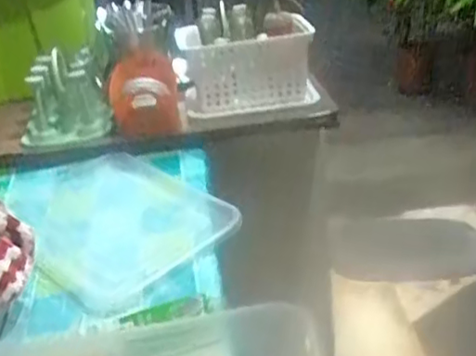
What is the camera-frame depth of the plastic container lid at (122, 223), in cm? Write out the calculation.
Opposite edges: (7, 196), (240, 223)
Actual size across the view ≈ 35.9 cm
Size in the image = √((240 − 7)² + (223 − 196)²) = 235 px
Focal length ≈ 640 px
Depth = focal length × actual size ÷ size in the image = 640 × 35.9 ÷ 235 = 97.8 cm
